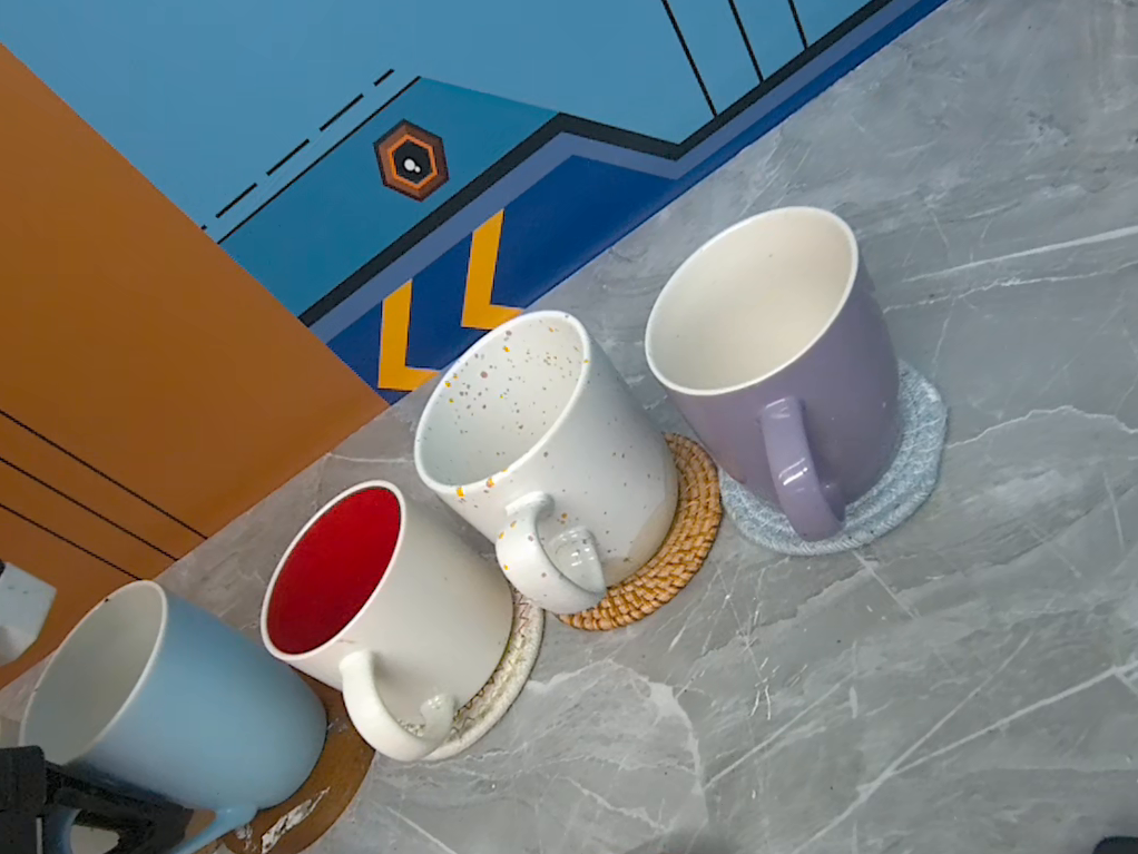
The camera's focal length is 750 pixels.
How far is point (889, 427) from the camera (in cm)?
29.9
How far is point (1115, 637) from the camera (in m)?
0.25
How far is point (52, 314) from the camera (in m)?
0.50
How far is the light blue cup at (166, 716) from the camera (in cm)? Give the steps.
Real size ~ 11.7 cm
Edges: (74, 629), (264, 807)
Size in pixels = sqrt((264 - 74)**2 + (807 - 629)**2) = 260 px
Distance from the camera = focal length * real size / size in pixels = 750 * 11.7 / 260 = 33.8 cm
